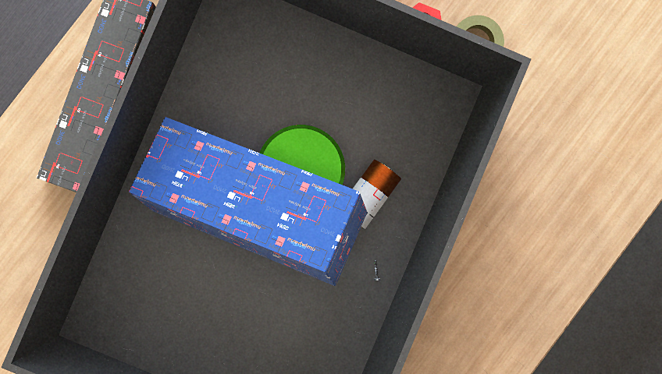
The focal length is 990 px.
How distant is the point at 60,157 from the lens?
932 millimetres

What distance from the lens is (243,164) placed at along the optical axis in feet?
2.86

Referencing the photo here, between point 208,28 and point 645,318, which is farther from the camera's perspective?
point 645,318

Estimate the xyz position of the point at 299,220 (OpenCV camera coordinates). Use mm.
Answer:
(-27, 29, 851)

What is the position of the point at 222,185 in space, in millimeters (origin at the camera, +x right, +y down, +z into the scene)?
(-95, -1, 869)

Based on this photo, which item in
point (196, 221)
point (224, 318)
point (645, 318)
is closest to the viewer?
point (196, 221)

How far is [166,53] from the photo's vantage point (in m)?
0.91

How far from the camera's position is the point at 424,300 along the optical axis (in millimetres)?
815

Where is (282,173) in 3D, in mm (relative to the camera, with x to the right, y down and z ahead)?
(-43, -12, 865)

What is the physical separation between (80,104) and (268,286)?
25.2 cm

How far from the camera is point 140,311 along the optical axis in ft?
3.18

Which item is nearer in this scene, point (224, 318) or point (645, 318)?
point (224, 318)

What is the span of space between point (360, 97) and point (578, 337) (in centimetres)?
63.8

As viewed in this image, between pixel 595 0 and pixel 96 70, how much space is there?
0.50m

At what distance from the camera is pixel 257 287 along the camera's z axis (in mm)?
975

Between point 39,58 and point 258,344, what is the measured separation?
2.959 ft

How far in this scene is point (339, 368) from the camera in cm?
97.8

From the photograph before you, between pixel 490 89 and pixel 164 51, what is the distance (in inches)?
11.88

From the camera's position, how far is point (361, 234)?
0.98 metres

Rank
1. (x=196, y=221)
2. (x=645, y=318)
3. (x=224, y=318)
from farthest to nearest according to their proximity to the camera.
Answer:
1. (x=645, y=318)
2. (x=224, y=318)
3. (x=196, y=221)

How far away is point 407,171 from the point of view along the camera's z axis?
983mm

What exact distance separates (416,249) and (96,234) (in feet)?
1.00
